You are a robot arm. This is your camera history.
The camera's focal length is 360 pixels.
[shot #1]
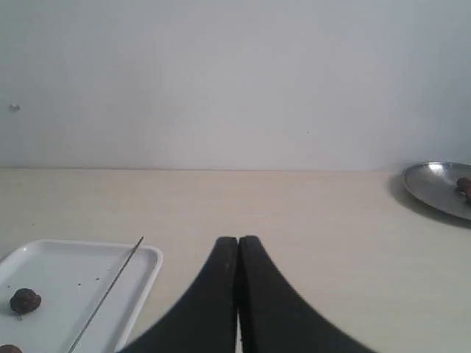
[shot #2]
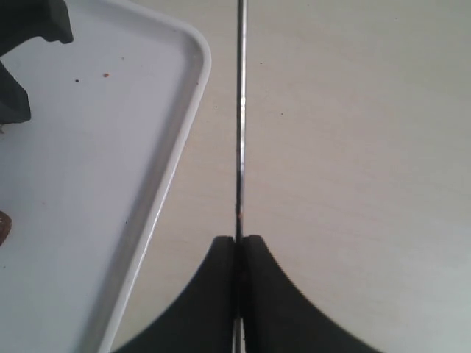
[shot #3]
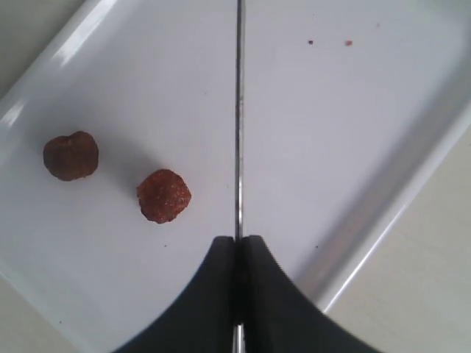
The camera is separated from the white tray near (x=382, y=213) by 17.2 centimeters.
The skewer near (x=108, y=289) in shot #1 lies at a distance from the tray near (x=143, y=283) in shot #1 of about 3.8 centimeters.
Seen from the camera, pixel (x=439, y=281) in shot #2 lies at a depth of 26.8 centimeters.
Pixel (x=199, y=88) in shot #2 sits 26.1 centimeters from the camera.
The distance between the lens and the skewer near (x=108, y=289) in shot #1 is 40.4 centimeters.
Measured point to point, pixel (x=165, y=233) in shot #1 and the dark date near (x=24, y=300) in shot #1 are 18.2 centimeters apart.
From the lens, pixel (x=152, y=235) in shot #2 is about 24.3 centimeters away.
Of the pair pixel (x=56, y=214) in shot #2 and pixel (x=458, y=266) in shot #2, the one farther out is pixel (x=458, y=266) in shot #2.
